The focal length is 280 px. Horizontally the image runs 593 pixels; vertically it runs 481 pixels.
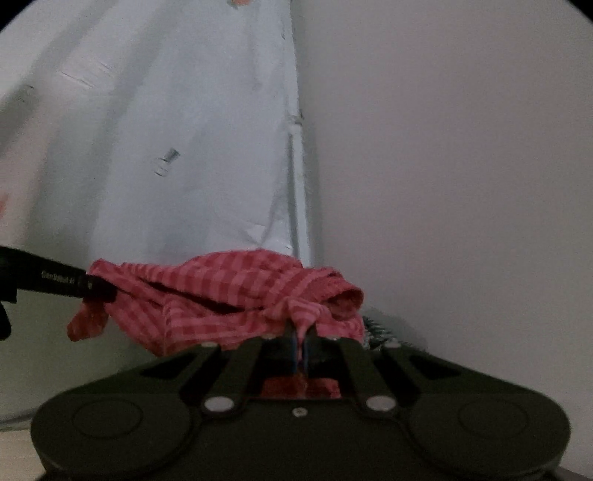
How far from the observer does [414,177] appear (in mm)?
327

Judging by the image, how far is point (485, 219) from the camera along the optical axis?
0.839ft

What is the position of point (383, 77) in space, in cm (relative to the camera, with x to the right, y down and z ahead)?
(11.4, -25.2, 31.8)

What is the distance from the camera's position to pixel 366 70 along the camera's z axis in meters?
0.338

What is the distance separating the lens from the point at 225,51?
1.252 ft

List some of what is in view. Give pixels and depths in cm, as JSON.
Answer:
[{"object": "plain wall", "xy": [463, 166], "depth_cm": 26.3}]

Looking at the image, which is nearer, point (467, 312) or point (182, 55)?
point (467, 312)

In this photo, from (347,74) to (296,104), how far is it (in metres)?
0.137

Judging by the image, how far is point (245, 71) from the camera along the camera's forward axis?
407mm

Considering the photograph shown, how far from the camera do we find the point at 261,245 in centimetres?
46.5

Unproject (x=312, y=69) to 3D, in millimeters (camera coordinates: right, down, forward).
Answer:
(20, -351, 434)

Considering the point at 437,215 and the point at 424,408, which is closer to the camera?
the point at 424,408

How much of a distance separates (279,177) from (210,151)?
12.9 cm

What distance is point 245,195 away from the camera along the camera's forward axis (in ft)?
1.512

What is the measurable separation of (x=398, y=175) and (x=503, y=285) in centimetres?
19.9

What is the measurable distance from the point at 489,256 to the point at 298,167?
36.8 cm

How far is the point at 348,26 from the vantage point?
1.078 feet

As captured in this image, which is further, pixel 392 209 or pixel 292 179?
pixel 292 179
